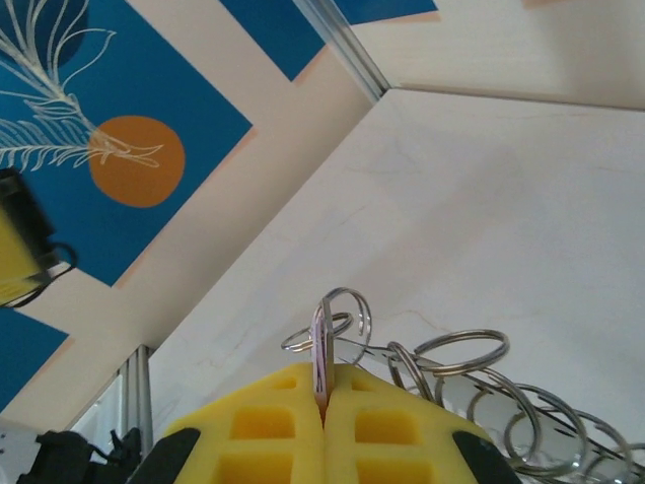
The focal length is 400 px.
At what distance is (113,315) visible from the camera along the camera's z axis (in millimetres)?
779

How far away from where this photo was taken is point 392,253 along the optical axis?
500mm

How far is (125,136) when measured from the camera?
2.210 ft

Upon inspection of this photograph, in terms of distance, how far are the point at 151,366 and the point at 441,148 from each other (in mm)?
640

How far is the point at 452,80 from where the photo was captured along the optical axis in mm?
618

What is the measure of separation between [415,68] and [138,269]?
627 mm

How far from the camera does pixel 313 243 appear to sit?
62.9 cm

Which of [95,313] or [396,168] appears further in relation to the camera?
[95,313]

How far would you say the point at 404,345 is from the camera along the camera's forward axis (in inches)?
16.12

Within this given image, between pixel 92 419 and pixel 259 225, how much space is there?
50.4 centimetres

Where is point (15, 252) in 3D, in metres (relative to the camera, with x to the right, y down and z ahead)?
(-0.128, 0.004, 0.164)

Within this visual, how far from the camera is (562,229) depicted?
37.0 centimetres

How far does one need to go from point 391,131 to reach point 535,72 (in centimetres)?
24.2

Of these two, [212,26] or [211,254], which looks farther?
[211,254]

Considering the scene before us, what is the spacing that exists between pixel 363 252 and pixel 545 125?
26.3 cm

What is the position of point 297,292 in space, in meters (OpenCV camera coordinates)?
(-0.036, 0.074, 0.582)

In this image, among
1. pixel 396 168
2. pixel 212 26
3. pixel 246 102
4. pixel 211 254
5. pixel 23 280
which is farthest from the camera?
pixel 211 254

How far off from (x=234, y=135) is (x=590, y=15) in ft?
1.842

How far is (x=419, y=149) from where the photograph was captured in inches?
23.18

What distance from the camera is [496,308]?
14.48 inches

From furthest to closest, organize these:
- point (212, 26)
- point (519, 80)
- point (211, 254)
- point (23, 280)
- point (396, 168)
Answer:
point (211, 254)
point (212, 26)
point (396, 168)
point (519, 80)
point (23, 280)

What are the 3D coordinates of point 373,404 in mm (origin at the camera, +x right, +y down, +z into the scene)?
(9, 29, 72)
